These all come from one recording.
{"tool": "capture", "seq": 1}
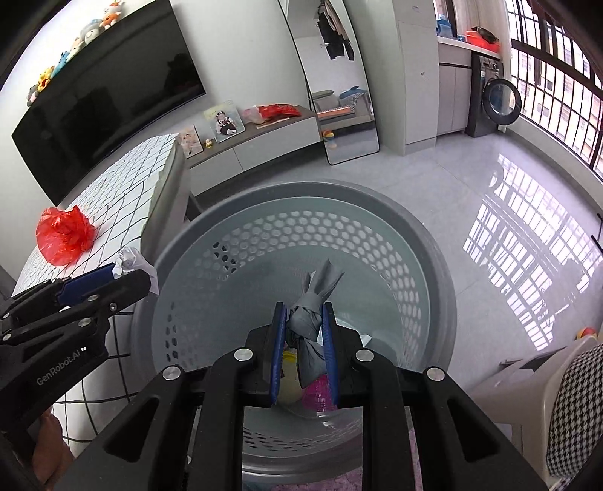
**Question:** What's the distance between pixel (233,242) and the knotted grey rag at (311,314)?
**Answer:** 17.9 cm

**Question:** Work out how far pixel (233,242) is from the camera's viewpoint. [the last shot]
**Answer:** 26.6 cm

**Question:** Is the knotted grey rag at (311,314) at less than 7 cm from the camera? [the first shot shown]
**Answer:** No

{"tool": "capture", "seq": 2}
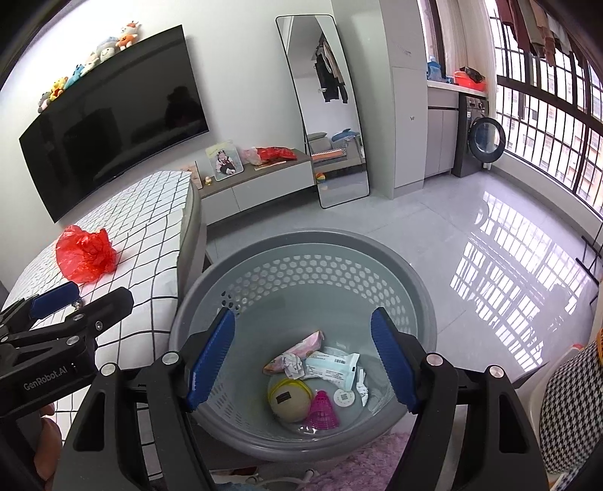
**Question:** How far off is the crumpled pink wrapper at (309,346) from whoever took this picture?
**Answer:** 40.1 cm

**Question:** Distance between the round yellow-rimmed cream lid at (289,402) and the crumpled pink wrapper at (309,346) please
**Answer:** 11.5 cm

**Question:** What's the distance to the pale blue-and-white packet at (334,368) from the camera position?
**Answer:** 37.0 cm

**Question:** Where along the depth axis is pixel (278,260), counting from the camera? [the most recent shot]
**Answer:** 31.9 cm

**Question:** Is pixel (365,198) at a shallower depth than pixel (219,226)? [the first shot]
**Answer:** Yes

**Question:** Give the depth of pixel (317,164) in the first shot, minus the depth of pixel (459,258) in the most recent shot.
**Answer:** 40.8 cm

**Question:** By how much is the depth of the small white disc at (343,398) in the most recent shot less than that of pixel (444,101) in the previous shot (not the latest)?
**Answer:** 84.6 cm

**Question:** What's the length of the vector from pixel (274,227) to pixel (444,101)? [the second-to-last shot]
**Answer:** 182.1 cm

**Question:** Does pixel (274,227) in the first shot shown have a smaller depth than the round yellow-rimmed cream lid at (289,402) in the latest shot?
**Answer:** Yes

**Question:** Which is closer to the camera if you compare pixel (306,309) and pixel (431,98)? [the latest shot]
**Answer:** Pixel (306,309)

